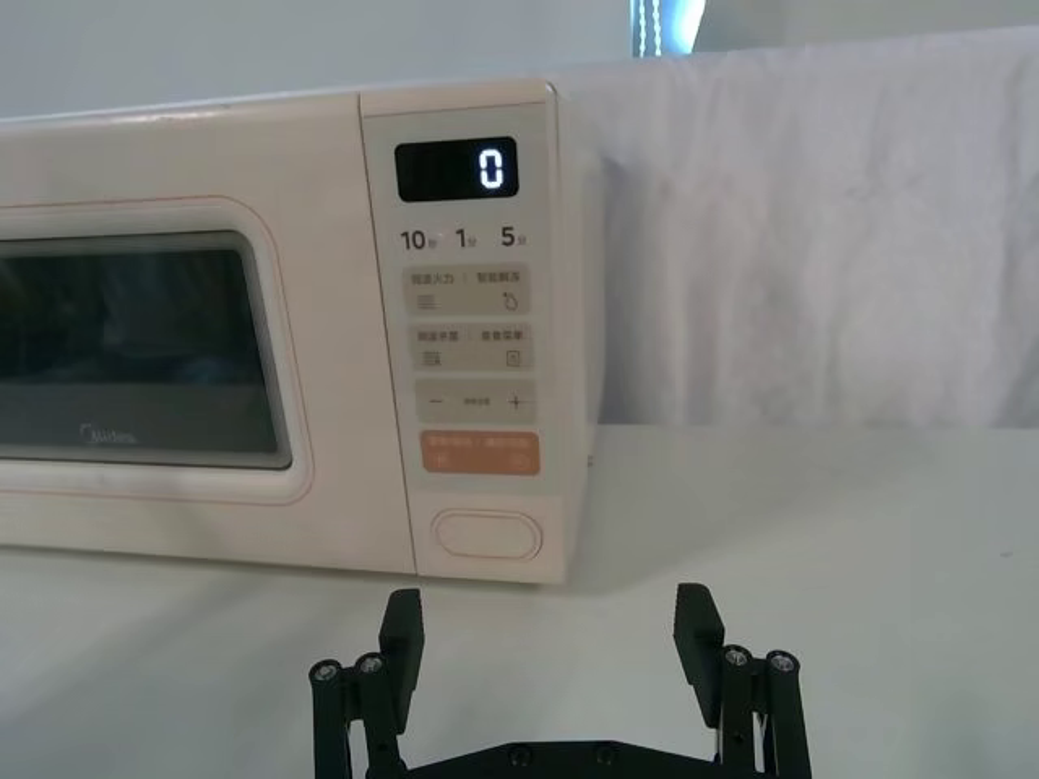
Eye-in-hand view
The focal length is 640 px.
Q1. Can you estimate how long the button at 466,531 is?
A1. 6 cm.

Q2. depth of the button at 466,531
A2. 33 cm.

